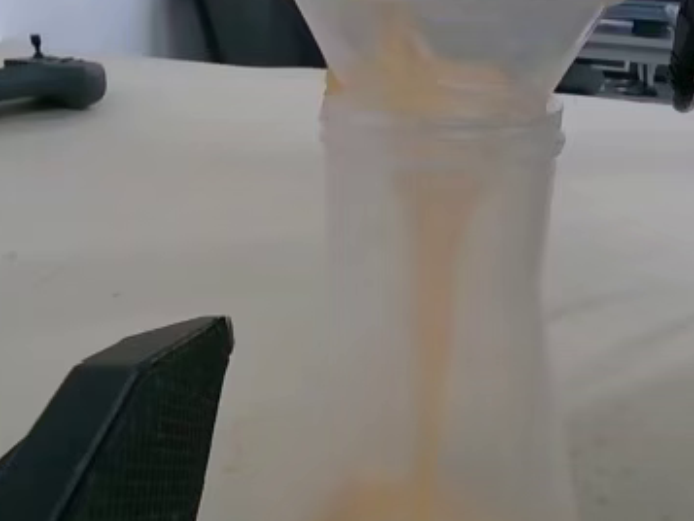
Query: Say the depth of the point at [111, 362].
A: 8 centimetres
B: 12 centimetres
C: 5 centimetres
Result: A
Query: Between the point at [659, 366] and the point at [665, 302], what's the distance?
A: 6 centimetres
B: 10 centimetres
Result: A
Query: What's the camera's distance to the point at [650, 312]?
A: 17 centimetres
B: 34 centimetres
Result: B
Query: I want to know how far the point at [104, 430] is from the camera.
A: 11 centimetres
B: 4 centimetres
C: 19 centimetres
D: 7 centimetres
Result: D
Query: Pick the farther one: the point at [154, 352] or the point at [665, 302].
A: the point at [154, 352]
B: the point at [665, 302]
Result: B
